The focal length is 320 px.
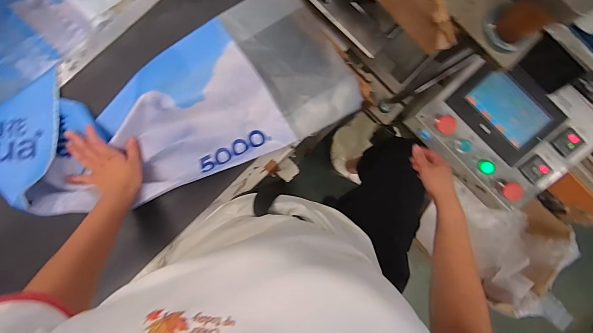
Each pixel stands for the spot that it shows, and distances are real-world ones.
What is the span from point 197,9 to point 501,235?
131.0 centimetres

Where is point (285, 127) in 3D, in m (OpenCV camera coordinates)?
(-0.021, -0.076, 0.615)

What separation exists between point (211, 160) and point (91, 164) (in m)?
0.20

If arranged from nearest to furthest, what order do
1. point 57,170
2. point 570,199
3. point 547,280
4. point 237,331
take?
1. point 237,331
2. point 57,170
3. point 570,199
4. point 547,280

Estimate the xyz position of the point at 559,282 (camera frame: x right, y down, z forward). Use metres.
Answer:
(1.359, 0.597, 1.629)

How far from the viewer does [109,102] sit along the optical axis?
0.60 meters

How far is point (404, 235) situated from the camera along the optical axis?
70.2 centimetres

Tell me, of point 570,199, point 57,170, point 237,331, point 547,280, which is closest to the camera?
point 237,331

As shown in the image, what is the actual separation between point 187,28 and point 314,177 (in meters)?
0.90

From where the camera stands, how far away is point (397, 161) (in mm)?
753

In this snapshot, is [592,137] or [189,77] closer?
[189,77]

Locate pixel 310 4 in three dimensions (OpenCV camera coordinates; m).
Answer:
(0.029, -0.332, 0.642)

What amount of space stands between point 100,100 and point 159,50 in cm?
14.3

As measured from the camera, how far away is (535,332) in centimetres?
164.9

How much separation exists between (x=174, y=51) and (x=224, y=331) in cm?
54.7

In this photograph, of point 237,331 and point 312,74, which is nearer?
point 237,331

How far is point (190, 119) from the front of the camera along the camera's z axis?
588 millimetres

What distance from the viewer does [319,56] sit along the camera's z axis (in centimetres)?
62.6

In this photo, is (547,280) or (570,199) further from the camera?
(547,280)

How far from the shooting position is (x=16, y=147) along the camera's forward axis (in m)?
0.57

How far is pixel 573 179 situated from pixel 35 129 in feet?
4.26

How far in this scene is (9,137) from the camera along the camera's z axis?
57.3 centimetres

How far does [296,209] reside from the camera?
48.6 centimetres
